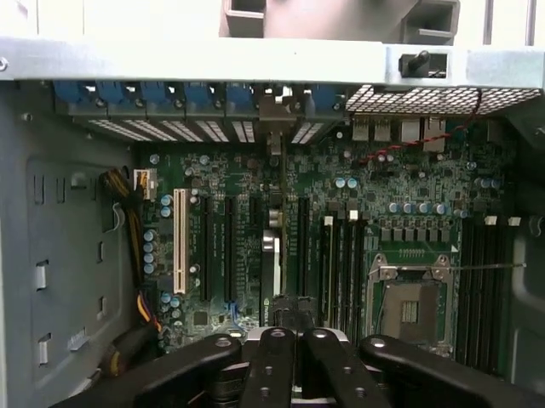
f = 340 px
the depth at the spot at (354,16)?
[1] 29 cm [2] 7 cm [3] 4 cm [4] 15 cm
1
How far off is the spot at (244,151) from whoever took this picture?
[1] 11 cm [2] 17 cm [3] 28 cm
3
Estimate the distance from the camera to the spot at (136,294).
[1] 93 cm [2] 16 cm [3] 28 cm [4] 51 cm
3
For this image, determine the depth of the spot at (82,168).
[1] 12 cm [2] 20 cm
2
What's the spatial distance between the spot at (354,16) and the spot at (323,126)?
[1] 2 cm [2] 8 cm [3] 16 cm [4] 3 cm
3
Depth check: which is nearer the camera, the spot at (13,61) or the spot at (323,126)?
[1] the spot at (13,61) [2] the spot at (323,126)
1
